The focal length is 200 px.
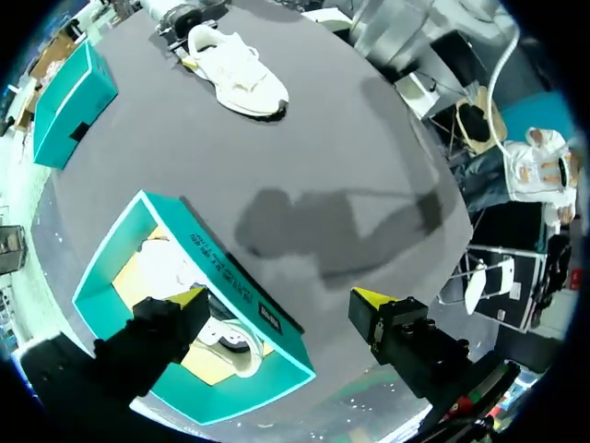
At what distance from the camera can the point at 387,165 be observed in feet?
1.31

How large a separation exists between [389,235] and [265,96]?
0.39m

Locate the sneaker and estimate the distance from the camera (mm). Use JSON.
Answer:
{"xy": [231, 337], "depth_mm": 301}

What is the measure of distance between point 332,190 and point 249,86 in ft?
0.84

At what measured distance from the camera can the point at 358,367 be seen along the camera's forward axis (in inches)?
15.82

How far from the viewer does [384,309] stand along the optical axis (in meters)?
0.07

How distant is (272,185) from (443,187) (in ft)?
1.62

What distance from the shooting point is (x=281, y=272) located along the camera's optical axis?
0.37m

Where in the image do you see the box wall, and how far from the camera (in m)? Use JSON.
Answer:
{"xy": [231, 278], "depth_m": 0.287}

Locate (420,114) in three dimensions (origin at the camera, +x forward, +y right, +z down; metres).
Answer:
(0.676, 0.640, -0.509)

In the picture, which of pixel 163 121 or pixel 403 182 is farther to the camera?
pixel 403 182

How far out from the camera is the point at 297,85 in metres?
0.37

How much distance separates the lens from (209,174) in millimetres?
344

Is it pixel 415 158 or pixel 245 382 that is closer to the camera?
pixel 245 382

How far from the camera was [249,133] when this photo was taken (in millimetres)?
354

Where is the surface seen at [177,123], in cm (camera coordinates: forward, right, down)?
(33.0, -23.5, -20.7)

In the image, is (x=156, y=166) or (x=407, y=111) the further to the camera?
(x=407, y=111)

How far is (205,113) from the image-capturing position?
13.35 inches

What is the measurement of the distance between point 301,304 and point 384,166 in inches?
13.94
